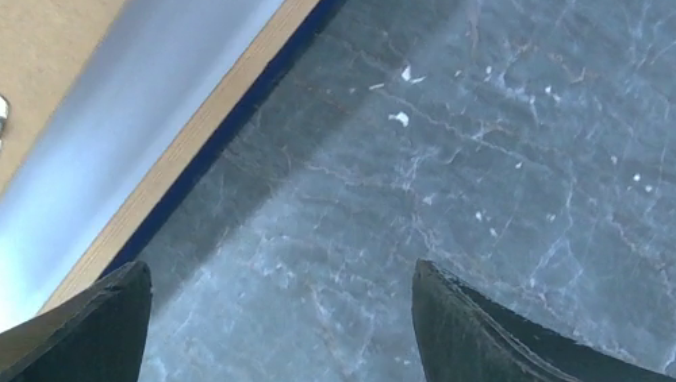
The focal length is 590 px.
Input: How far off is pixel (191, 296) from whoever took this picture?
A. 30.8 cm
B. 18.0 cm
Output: A
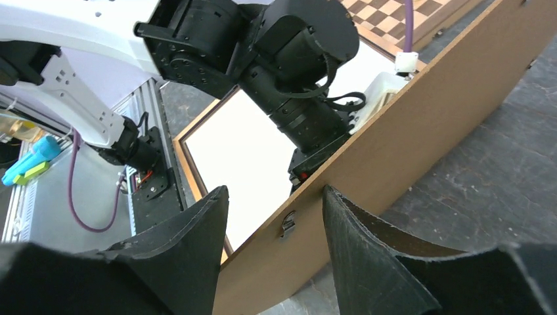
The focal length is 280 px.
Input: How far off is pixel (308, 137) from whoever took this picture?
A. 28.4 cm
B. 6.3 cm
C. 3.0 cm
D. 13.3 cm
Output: A
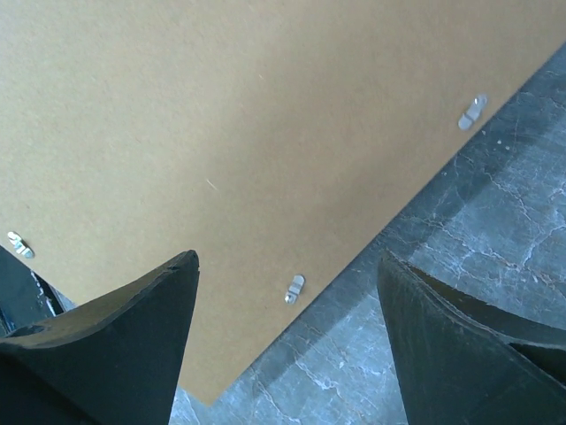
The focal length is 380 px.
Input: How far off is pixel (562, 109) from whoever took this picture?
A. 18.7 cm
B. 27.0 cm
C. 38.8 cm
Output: B
